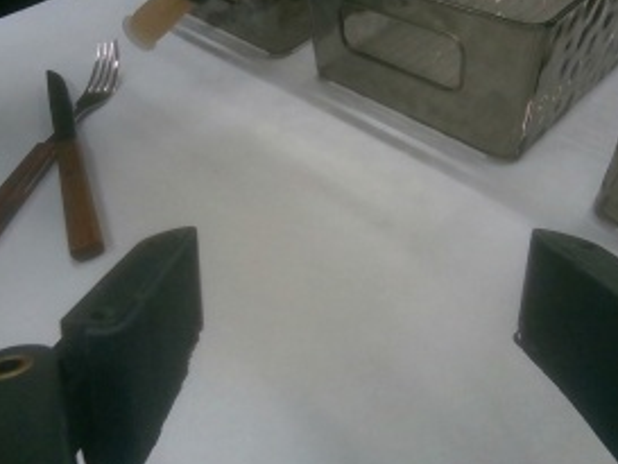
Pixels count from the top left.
the smoky plastic bins seen at <469, 44> or pixel <150, 155> nearer camera: The smoky plastic bins seen at <469, 44>
the smoky plastic bins seen at <469, 44> to pixel <327, 48> straight line: 10.7 centimeters
3D dist pixel <150, 155> to pixel <130, 116>: 4.8 centimeters
viewer distance to pixel <327, 48>: 30.4 centimeters
pixel <363, 327> depth: 20.4 centimeters
